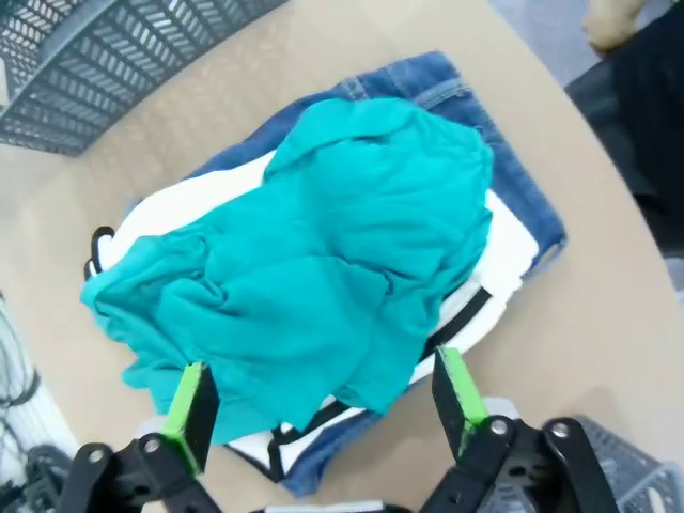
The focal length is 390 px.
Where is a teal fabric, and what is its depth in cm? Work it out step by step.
Location: (307, 285)
Edge pixels: (251, 192), (404, 390)
Span in pixels = sqrt((404 - 251)^2 + (390 - 192)^2) = 250 px
Actual span: about 15.9 cm
Distance = focal length * actual span / span in pixels = 390 * 15.9 / 250 = 24.8 cm
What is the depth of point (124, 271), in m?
0.205
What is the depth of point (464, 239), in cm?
21.6
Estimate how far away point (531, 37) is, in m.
1.085
